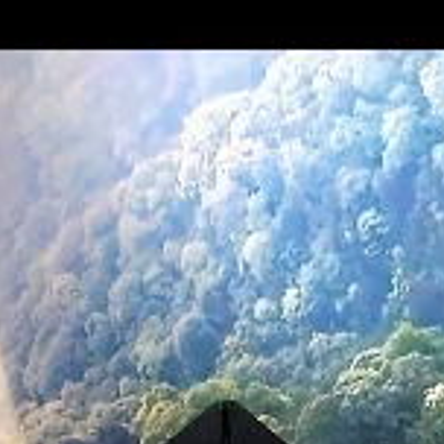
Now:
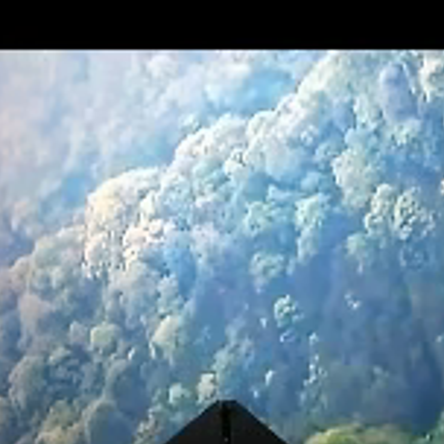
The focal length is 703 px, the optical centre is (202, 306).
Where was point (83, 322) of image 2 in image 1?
[176, 241]
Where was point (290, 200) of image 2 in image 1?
[378, 112]
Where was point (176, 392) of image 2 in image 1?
[262, 306]
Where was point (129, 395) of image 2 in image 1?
[218, 309]
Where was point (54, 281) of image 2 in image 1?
[150, 203]
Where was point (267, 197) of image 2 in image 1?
[354, 110]
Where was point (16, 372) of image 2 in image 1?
[114, 289]
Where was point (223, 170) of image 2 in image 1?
[311, 87]
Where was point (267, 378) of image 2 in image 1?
[349, 291]
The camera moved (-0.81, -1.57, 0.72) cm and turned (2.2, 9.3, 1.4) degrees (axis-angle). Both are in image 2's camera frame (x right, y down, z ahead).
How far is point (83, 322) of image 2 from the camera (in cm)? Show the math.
In image 1: (176, 241)
Lens distortion: small
With the camera's turn undone = (176, 241) rotated by (-2.2, -9.3, -1.4) degrees = (59, 269)
Parallax in y = 269 − 322 = -53 px
Pixels from centre = 269 − 306 = -37 px
Depth = (focal length × move down − pixels from centre × move ahead) / parallax = (703 × (-1.57) − (-37) × 0.72) / (-53) = (-1103.71 − (-26.64)) / (-53) = -1077.07 / (-53) = 20.3 cm
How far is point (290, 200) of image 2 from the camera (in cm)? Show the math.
In image 1: (378, 112)
Lens distortion: small
With the camera's turn undone = (378, 112) rotated by (-2.2, -9.3, -1.4) degrees = (255, 143)
Parallax in y = 143 − 200 = -57 px
Pixels from centre = 143 − 306 = -163 px
Depth = (focal length × move down − pixels from centre × move ahead) / parallax = (703 × (-1.57) − (-163) × 0.72) / (-57) = (-1103.71 − (-117.36)) / (-57) = -986.35 / (-57) = 17.3 cm
